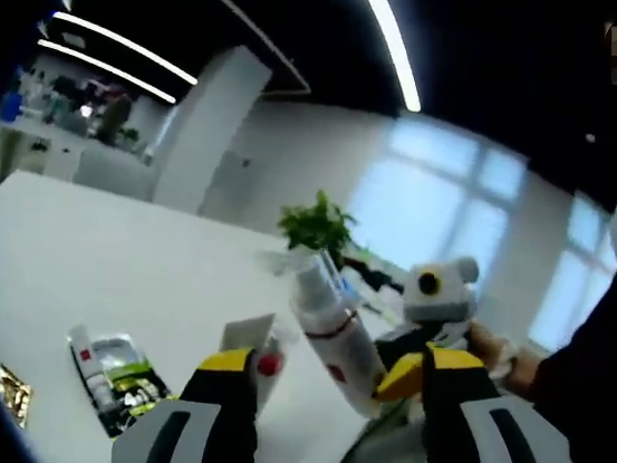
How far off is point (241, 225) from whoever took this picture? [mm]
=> roughly 3089 millimetres
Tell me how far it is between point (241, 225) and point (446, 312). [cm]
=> roughly 307.6 centimetres
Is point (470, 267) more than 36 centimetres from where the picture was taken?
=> no
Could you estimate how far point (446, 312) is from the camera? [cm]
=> roughly 19.6 centimetres
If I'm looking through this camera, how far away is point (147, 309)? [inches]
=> roughly 13.3 inches
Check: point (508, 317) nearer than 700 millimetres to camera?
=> no
